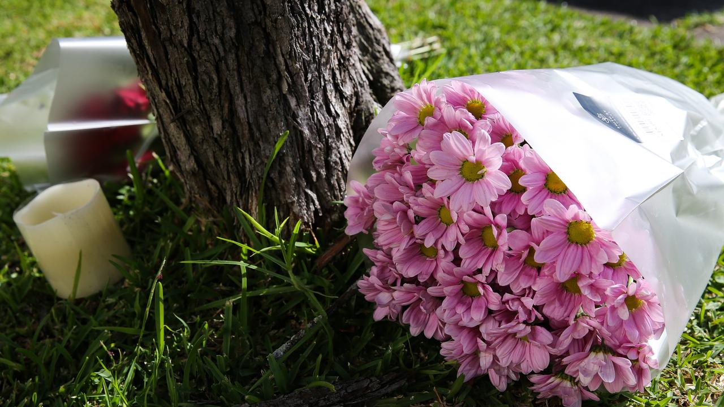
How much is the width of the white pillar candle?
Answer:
Approximately 84 mm.
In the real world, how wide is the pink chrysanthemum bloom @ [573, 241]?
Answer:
I'd estimate 53 mm.
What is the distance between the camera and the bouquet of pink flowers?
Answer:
Looks like 568 mm.
